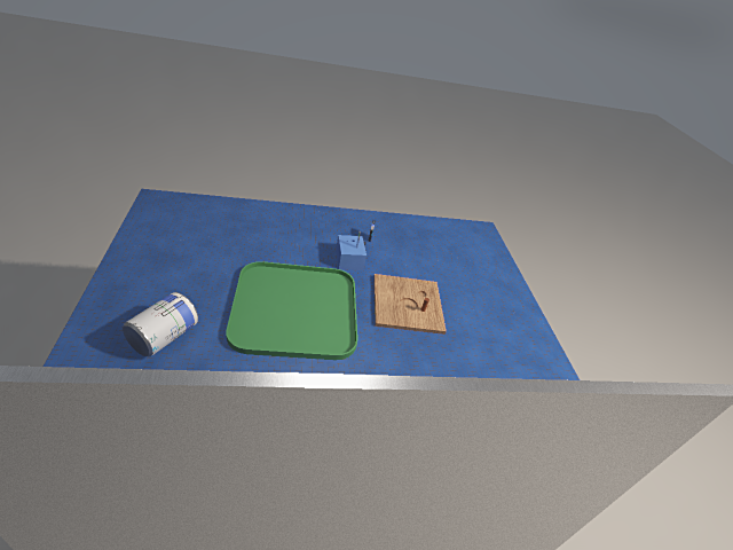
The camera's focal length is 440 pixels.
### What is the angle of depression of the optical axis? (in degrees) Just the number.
39

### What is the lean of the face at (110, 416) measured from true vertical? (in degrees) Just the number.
0

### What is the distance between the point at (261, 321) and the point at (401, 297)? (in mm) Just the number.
323

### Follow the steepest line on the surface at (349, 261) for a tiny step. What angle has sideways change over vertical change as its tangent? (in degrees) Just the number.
0

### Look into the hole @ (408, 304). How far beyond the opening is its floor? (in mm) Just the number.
6

